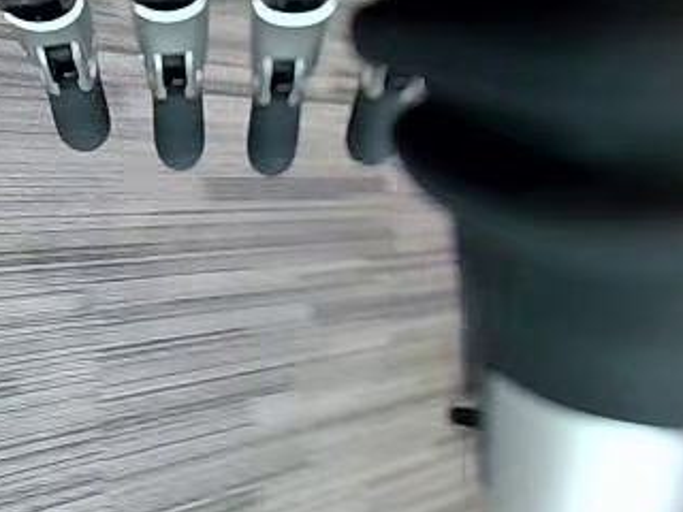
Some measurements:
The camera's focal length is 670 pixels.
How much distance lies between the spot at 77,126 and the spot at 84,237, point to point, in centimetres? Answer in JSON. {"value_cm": 54.8}
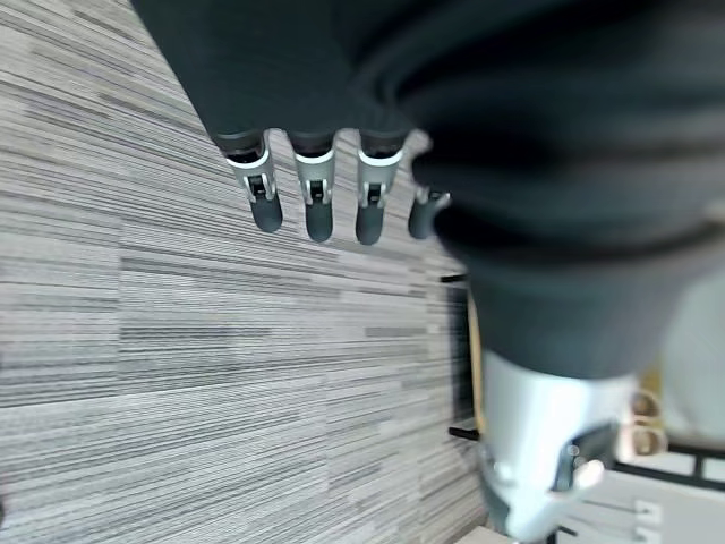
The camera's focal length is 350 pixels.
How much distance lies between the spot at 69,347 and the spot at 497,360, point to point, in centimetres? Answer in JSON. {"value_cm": 65.6}
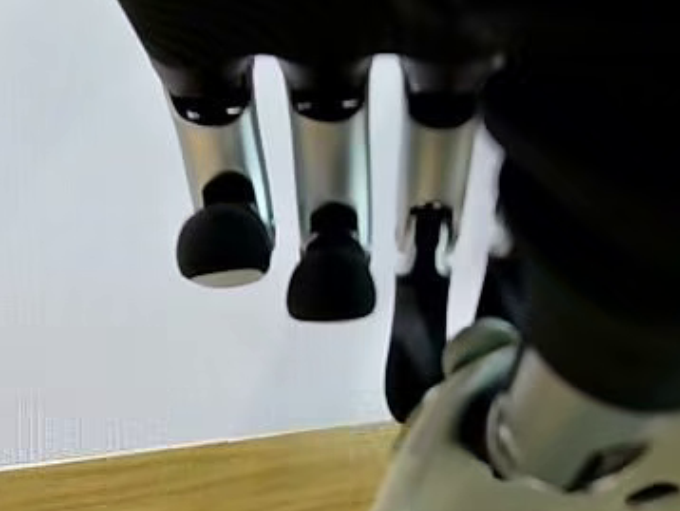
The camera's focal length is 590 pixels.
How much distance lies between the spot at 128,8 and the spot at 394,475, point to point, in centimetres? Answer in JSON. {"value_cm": 7.6}
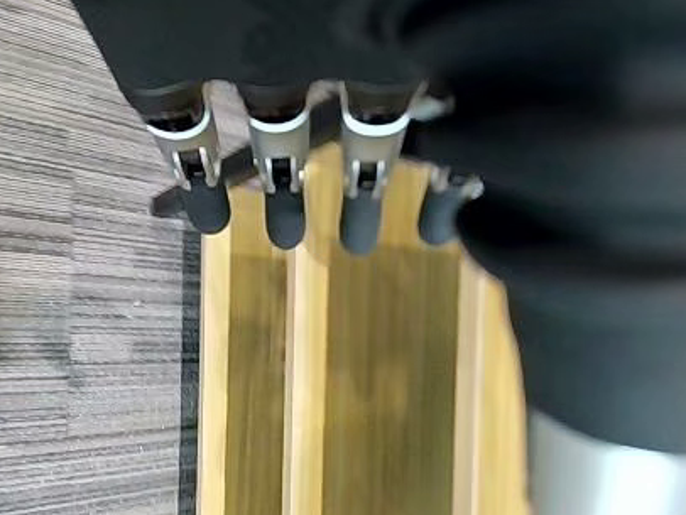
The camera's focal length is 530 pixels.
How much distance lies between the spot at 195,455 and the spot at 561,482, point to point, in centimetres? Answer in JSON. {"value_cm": 68.9}
